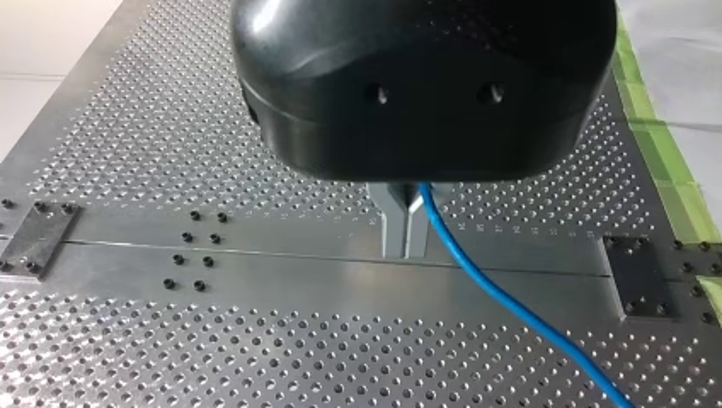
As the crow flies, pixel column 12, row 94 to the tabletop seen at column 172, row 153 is 158.6 cm.
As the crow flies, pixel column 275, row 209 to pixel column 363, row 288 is 14.4 cm.
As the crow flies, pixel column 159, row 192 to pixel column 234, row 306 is 18.6 cm.
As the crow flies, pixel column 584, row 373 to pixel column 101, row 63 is 75.3 cm.
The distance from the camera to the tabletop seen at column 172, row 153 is 64.1 cm.
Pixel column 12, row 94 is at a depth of 181.6 cm.
